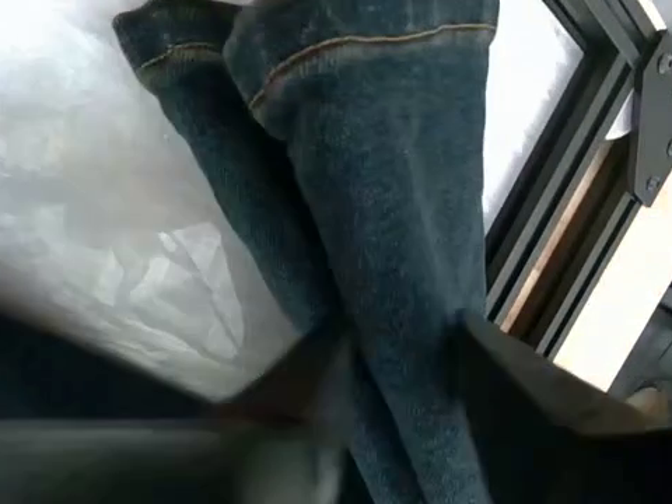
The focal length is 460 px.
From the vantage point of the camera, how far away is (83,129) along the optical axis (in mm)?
130

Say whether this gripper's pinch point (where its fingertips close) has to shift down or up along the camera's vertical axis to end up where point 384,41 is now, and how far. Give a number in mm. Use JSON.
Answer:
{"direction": "up", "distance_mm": 64}

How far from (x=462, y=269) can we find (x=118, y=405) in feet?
0.41

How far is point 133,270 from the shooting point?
14.7cm

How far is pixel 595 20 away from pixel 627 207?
0.10 metres

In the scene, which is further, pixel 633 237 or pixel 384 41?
pixel 633 237

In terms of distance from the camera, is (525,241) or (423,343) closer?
(423,343)

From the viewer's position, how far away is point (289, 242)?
0.11 m

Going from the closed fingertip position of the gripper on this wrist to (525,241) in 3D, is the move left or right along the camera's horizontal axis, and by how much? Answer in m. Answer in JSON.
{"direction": "right", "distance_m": 0.074}

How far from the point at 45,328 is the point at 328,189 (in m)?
0.10

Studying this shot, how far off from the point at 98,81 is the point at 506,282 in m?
0.18

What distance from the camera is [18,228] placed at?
130mm

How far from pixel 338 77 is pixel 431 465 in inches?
3.56

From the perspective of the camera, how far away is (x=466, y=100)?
10.6 cm

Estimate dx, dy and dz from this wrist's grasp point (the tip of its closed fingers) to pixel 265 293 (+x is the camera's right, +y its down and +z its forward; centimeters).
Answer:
(-4.1, -0.4, 6.1)

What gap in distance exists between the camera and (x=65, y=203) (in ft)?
0.44

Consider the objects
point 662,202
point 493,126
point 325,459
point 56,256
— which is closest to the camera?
point 325,459

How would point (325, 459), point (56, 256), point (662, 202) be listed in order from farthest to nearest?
point (662, 202), point (56, 256), point (325, 459)

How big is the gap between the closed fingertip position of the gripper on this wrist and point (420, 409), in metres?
0.02

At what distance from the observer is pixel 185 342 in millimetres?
161

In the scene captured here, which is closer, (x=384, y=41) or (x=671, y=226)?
(x=384, y=41)

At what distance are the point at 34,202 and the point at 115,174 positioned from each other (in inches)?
0.88

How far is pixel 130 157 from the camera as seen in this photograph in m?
0.14

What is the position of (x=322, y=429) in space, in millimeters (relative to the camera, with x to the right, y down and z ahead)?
(-2, 28, 72)

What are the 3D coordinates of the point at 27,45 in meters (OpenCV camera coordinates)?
(-0.079, -0.053, 0.119)

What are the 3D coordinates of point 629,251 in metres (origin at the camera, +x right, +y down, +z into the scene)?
(0.176, 0.000, 0.262)

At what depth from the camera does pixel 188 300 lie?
157mm
